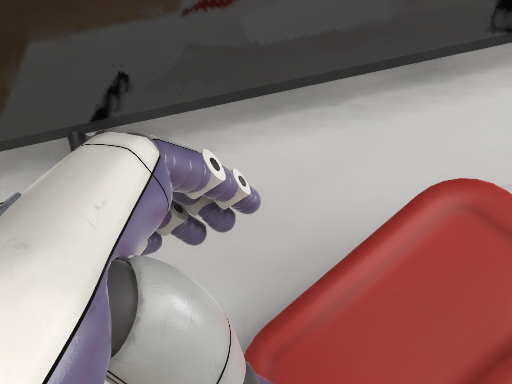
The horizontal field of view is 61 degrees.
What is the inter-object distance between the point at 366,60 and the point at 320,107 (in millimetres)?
65

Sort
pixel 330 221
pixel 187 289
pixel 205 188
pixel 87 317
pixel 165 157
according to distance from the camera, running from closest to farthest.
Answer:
pixel 87 317 → pixel 187 289 → pixel 165 157 → pixel 205 188 → pixel 330 221

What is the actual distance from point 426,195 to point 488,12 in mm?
239

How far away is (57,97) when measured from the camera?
0.35m

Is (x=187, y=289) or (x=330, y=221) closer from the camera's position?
(x=187, y=289)

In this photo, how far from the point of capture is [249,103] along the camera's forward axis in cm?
44.9

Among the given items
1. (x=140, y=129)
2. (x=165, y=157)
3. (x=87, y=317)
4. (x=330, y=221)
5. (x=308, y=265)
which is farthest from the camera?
(x=140, y=129)

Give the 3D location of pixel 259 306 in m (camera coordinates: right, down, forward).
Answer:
(0.002, 0.075, 0.287)

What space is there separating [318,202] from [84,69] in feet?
0.69

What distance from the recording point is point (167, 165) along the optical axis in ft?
0.49

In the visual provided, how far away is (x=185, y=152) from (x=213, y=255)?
6.66 inches

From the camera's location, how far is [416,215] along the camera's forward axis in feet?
0.75

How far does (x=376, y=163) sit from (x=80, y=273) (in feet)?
1.03

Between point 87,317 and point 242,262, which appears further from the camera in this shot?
point 242,262

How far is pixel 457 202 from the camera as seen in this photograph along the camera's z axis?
0.22 m

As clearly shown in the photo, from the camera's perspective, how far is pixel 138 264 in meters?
0.10

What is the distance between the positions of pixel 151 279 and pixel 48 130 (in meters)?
0.32

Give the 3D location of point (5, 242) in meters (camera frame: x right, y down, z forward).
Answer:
(-0.047, 0.009, 0.082)

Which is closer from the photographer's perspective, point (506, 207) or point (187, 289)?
point (187, 289)

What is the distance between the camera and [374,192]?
34.5 centimetres

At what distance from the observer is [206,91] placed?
1.233ft

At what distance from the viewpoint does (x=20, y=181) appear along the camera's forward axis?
1.327 feet

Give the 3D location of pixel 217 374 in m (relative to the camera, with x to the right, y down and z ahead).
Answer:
(-0.009, 0.044, 0.105)
